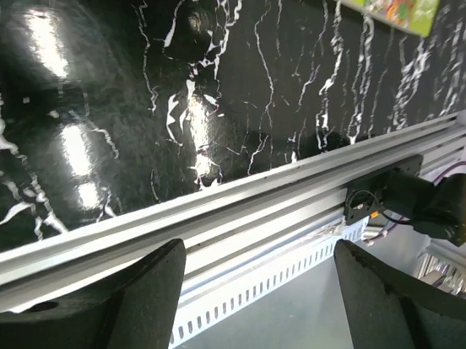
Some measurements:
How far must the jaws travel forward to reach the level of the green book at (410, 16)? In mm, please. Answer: 302 mm.
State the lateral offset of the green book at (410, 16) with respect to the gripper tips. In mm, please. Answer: 155 mm right.
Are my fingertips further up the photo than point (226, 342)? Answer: Yes.
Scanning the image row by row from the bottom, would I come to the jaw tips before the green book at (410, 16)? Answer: Yes.
